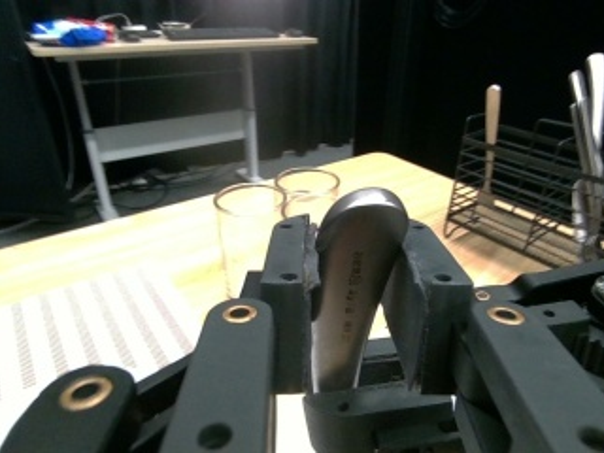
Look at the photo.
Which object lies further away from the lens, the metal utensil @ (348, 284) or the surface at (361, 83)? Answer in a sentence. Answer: The surface at (361, 83) is the more distant one.
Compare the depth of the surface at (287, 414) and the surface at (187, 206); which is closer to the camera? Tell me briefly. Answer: The surface at (287, 414).
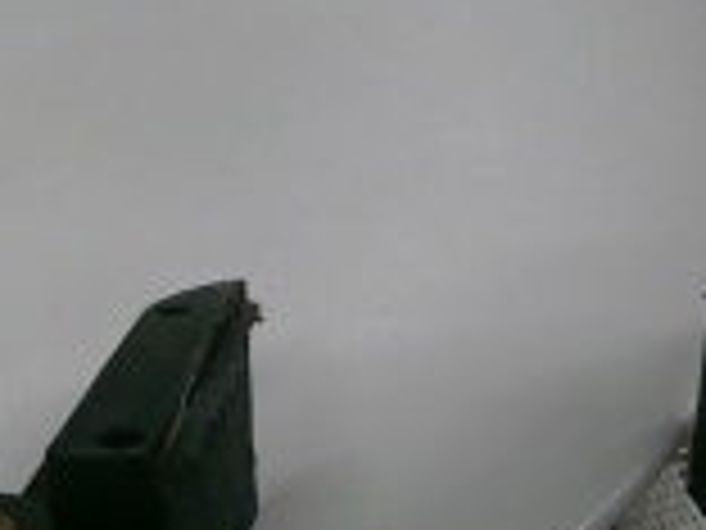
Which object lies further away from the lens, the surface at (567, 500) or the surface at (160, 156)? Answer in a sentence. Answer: The surface at (160, 156) is the more distant one.
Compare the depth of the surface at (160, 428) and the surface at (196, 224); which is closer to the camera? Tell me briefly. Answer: The surface at (160, 428).
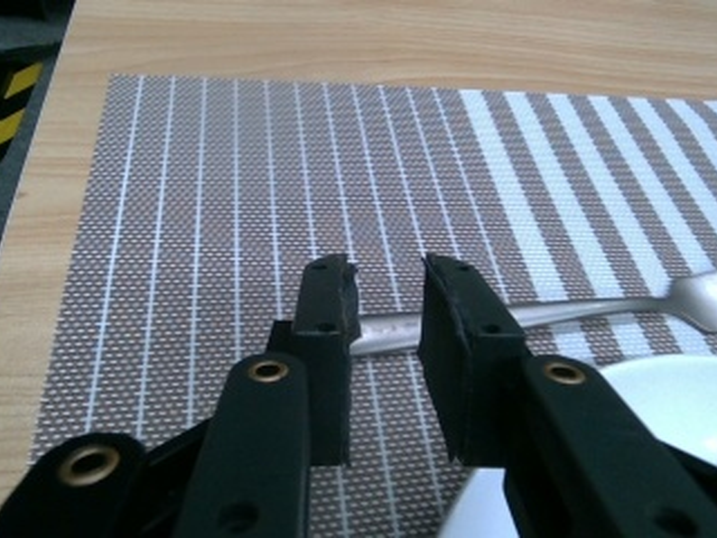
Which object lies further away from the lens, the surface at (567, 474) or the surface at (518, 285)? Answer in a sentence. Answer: The surface at (518, 285) is the more distant one.
